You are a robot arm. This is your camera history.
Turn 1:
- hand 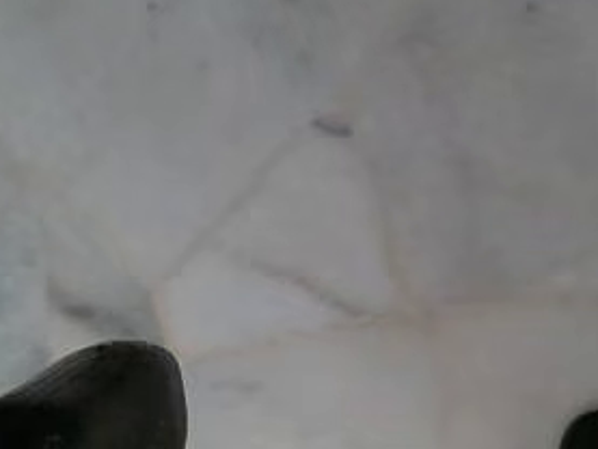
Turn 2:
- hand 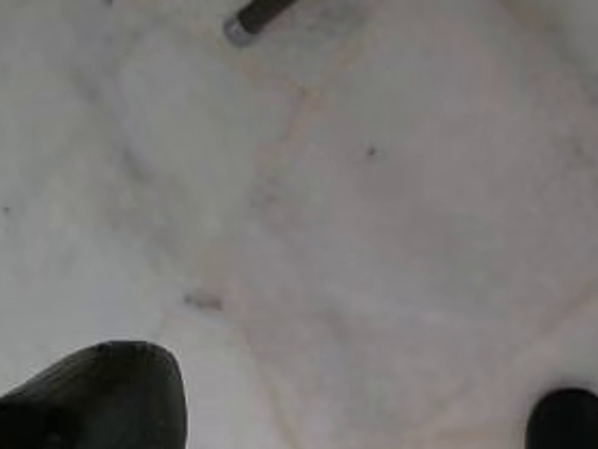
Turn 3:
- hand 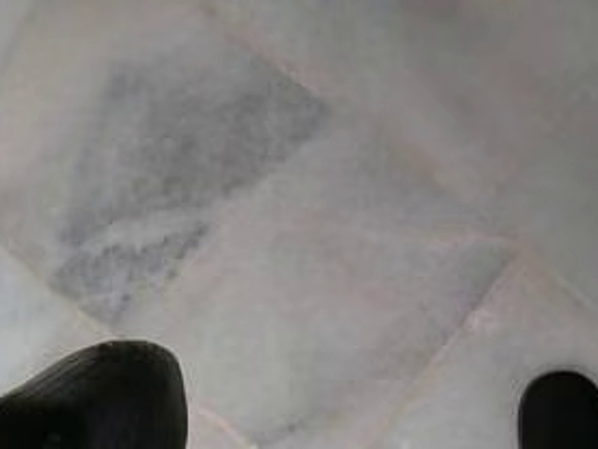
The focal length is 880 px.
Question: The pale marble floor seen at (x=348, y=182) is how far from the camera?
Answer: 68.5 centimetres

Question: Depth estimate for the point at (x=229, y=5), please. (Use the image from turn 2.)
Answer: 75.9 centimetres

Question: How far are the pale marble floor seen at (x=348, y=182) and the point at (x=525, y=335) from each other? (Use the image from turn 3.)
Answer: 17.9 centimetres

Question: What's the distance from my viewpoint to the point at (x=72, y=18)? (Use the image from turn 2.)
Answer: 79.8 centimetres

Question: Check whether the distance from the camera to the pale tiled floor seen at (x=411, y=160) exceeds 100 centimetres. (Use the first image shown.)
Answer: No

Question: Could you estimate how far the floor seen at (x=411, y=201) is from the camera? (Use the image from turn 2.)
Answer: 69.3 centimetres

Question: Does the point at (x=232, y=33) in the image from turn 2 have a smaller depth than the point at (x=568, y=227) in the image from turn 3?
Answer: No

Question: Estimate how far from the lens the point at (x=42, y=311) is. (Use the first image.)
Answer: 75.6 centimetres

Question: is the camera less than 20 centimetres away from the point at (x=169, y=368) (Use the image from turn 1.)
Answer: Yes

